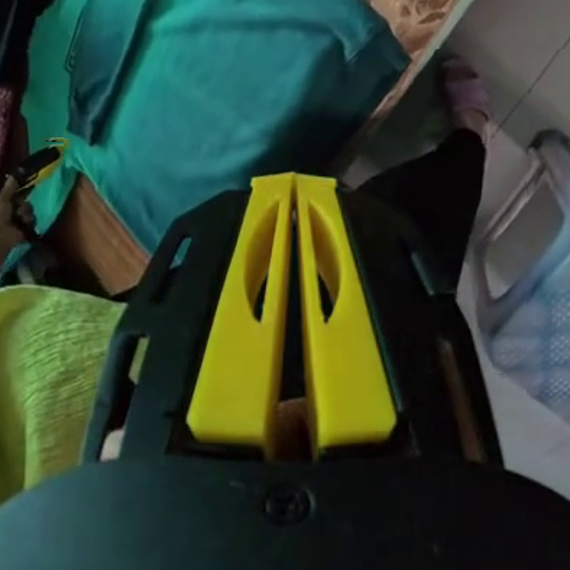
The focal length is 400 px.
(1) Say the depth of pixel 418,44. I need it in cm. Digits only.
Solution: 47.0
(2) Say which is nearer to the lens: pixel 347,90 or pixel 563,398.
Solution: pixel 347,90
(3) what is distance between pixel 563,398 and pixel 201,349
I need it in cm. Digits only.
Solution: 72.8
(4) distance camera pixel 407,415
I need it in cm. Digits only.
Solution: 6.6
